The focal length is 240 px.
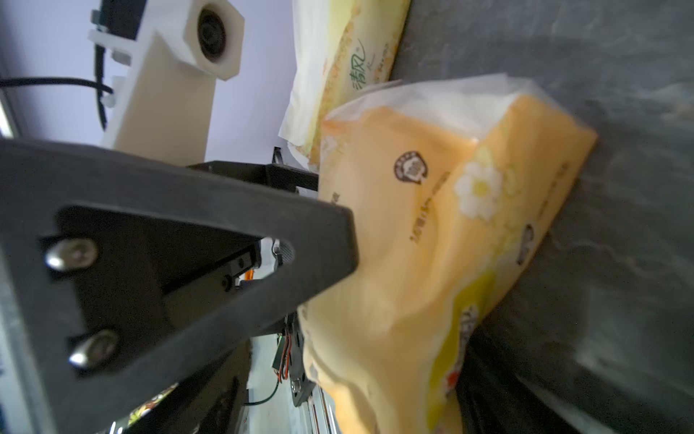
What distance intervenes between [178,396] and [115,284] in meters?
0.033

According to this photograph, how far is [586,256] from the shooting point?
0.063 meters

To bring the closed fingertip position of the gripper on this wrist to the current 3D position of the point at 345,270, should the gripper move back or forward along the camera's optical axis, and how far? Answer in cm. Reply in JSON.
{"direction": "back", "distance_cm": 3.6}

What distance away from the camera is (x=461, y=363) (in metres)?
0.067

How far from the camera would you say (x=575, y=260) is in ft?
0.215

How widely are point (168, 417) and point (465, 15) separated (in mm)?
160

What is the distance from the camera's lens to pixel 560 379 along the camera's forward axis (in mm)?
67

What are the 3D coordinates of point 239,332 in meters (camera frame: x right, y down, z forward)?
(-0.027, 0.028, 0.061)

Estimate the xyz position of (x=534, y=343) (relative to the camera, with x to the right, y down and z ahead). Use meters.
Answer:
(0.056, 0.037, 0.073)

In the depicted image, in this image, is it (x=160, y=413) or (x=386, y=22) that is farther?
(x=386, y=22)

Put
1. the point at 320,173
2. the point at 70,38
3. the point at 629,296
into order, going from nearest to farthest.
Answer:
the point at 629,296, the point at 320,173, the point at 70,38

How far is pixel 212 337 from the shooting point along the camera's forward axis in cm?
6.1

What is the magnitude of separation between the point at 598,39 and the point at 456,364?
0.289 feet

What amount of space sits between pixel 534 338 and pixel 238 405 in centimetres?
10.5

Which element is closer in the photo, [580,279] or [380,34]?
[580,279]

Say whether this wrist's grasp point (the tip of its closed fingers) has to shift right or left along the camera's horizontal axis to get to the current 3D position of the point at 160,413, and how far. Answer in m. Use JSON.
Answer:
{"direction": "left", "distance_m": 0.048}

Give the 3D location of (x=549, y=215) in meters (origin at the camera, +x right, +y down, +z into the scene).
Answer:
(0.054, 0.001, 0.066)

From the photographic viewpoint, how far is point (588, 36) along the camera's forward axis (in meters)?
0.065

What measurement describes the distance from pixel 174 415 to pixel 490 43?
0.147 m

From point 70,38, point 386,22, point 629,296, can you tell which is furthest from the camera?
point 70,38

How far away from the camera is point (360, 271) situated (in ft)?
0.217

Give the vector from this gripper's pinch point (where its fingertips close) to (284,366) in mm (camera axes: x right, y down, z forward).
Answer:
(-75, 119, 191)

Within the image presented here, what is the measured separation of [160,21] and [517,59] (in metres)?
0.134

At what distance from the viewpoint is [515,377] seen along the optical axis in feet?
0.231

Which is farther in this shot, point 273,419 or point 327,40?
point 273,419

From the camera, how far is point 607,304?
0.195ft

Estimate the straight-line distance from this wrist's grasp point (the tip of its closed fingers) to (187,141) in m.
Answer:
0.126
